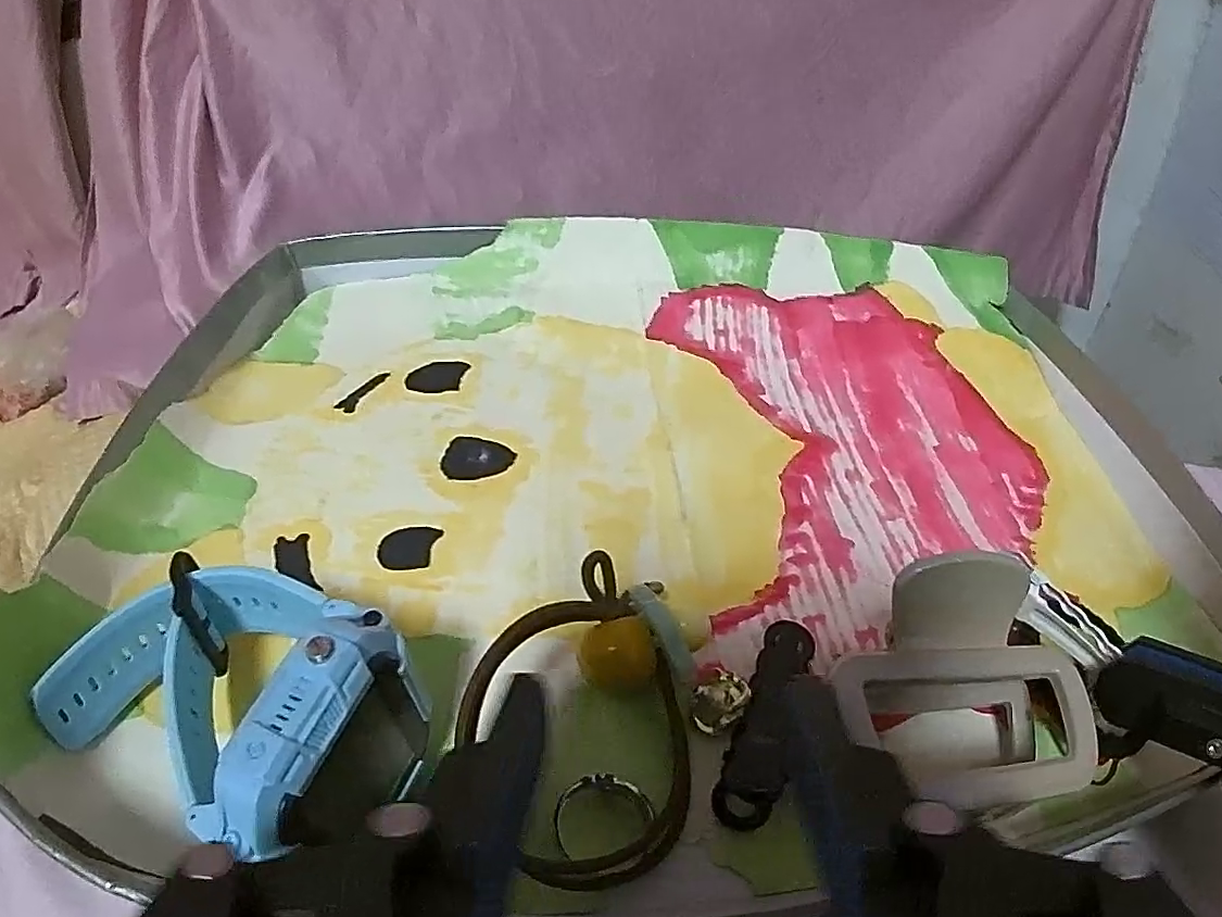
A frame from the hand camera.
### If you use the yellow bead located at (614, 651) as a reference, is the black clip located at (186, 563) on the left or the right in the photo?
Left

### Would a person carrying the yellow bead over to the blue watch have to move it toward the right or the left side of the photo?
Left

